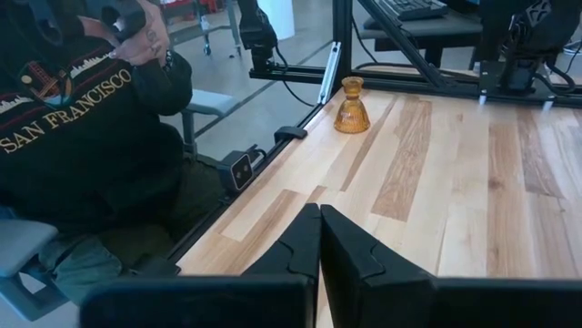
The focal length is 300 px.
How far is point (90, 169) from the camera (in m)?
0.53
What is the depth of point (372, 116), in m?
0.60
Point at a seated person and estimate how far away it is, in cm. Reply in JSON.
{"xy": [82, 137], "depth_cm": 49.0}
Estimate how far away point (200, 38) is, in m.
4.23
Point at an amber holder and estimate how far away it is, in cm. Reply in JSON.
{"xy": [351, 106], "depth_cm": 55.2}
